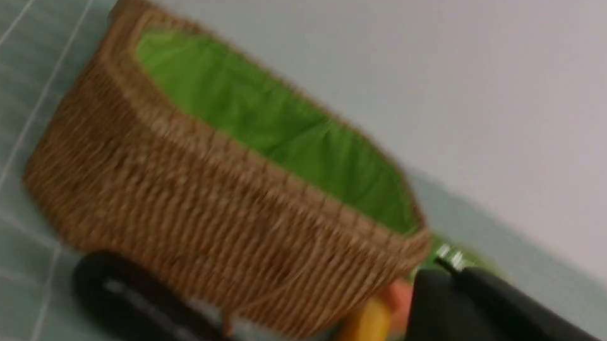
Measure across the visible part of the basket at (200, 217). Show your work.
True span ≈ 24.3 cm
Edges: (65, 96), (394, 279)
Span in pixels = √((394 - 65)² + (279 - 96)²) = 376 px
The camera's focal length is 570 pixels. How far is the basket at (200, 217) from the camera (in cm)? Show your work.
Depth = focal length · true span / span in pixels = 570 · 24.3 / 376 = 36.8 cm
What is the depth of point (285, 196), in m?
0.337
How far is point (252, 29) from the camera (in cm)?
73.2
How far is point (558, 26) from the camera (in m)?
0.709
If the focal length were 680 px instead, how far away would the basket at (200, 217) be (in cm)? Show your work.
Depth = focal length · true span / span in pixels = 680 · 24.3 / 376 = 43.9 cm
